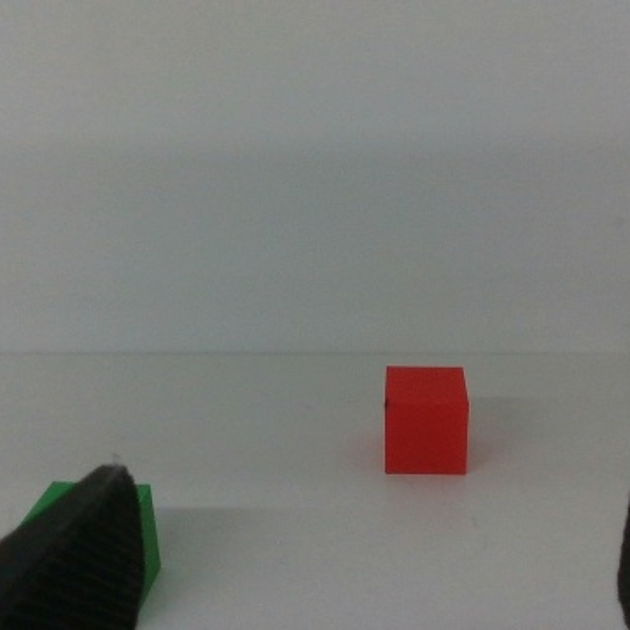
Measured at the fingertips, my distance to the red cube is 0.353m.
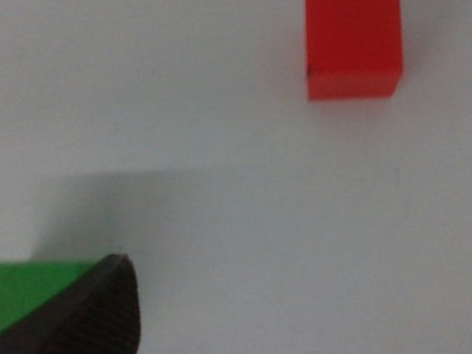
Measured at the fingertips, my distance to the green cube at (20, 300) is 0.201m.
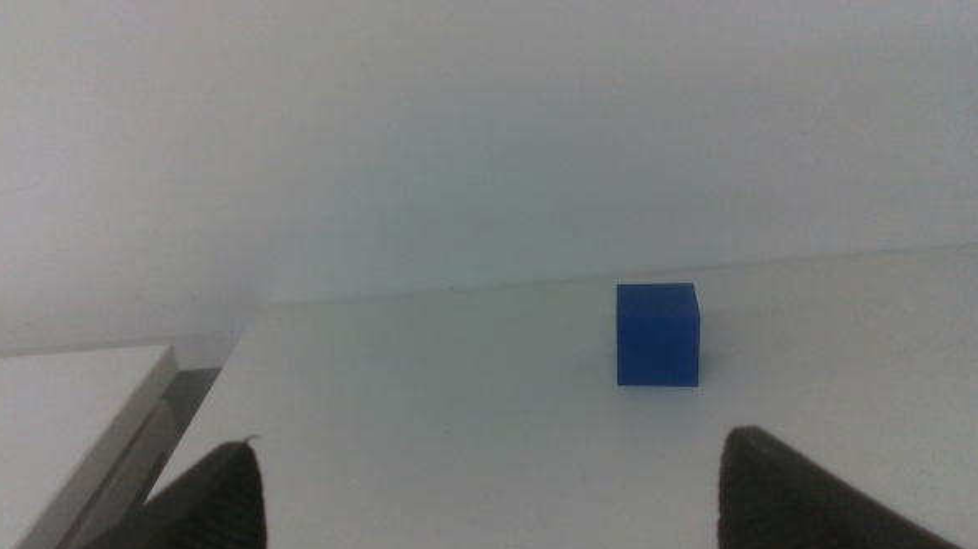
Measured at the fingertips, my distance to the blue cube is 0.368m.
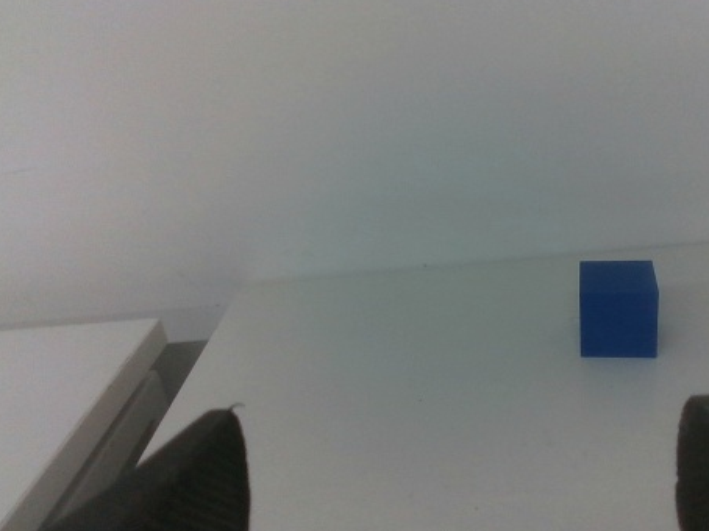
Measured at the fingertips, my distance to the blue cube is 0.369m.
